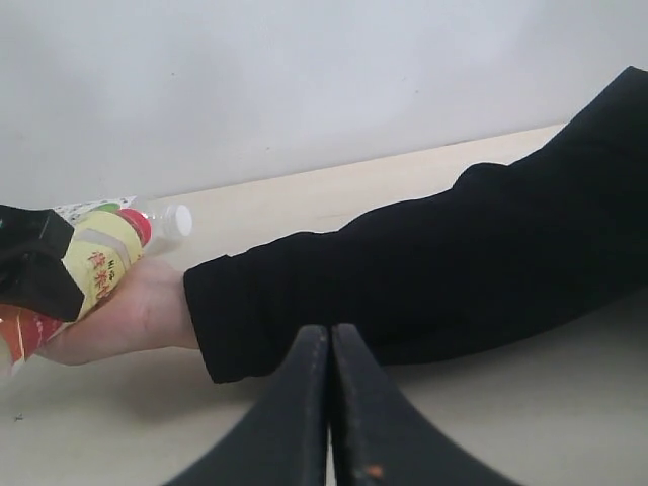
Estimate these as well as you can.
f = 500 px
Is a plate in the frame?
No.
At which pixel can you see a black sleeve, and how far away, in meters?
(425, 274), 0.296 m
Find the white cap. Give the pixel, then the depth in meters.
(180, 219), 0.562 m
